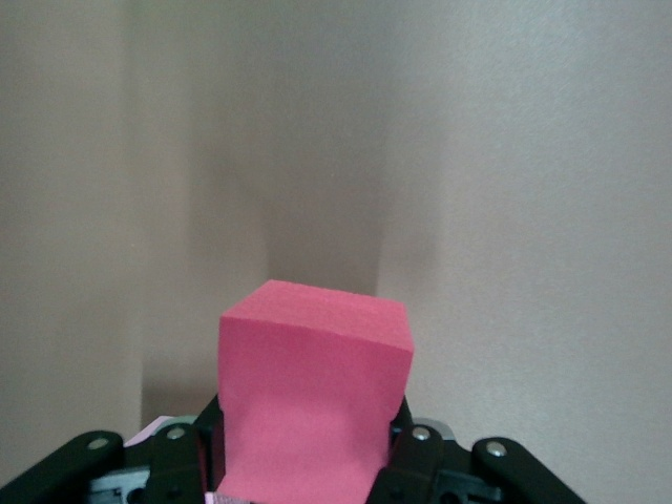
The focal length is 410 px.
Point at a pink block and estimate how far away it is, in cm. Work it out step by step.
Position in the image: (316, 359)
Edges: (219, 392), (403, 392)
Apparent size = 403 - 219 = 184 px
Actual size ≈ 5.6 cm
Distance = focal length · actual size / apparent size = 410 · 5.6 / 184 = 12.5 cm
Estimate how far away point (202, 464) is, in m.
0.102
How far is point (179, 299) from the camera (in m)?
0.257
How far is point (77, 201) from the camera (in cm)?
27.0
